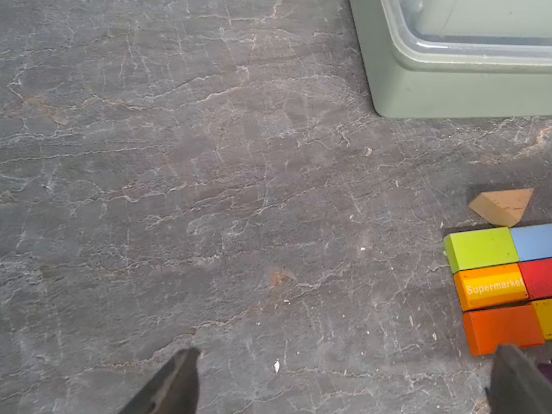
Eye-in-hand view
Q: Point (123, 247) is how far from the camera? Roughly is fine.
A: ~34 cm
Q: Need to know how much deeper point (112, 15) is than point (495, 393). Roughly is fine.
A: ~33 cm
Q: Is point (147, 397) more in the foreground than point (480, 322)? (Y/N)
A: Y
